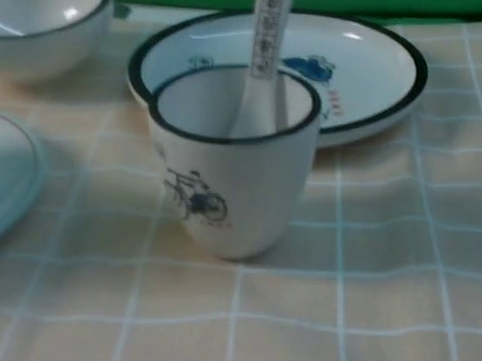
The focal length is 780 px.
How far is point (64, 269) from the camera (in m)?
0.371
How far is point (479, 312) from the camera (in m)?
0.355
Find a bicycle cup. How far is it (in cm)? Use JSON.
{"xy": [236, 177], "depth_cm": 33.2}
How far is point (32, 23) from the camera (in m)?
0.537
